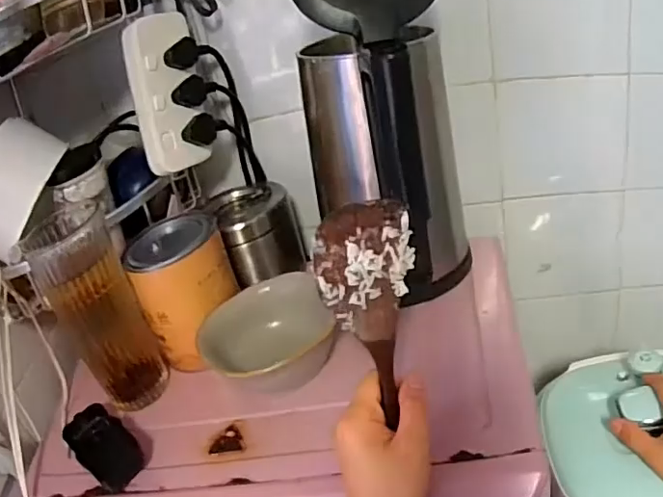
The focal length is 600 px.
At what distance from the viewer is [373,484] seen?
35.6 centimetres

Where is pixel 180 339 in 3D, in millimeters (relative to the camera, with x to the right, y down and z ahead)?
(-150, 80, 564)

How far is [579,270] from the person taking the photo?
2.353 ft

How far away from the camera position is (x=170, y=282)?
544 mm

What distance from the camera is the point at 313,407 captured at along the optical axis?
0.49 meters

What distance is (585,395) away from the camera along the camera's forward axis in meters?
0.57

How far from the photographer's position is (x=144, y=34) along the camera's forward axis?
56.1 centimetres

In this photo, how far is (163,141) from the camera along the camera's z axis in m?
0.59

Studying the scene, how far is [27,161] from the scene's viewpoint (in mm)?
556

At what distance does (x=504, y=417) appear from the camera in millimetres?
430
